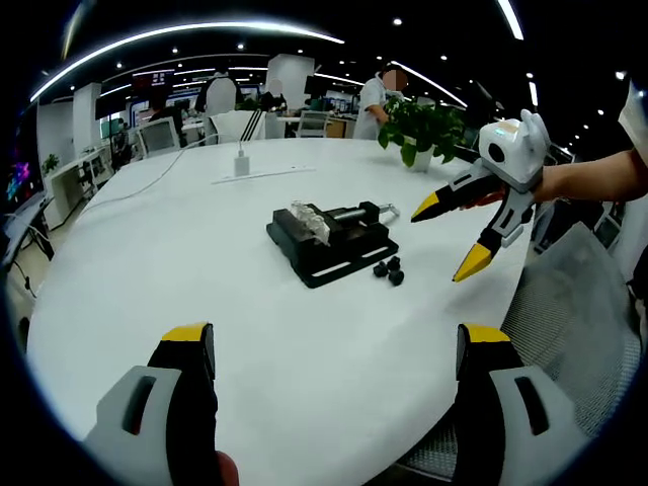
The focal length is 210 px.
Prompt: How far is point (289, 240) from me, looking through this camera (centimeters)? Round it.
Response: 24 centimeters

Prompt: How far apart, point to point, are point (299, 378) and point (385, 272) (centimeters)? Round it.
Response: 16 centimeters

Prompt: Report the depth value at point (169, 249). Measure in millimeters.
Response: 241 millimeters

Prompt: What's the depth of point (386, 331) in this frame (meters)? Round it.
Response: 0.19 meters

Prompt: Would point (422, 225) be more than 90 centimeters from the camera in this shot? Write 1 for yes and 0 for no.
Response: 0

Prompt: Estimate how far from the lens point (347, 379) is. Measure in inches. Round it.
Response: 6 inches

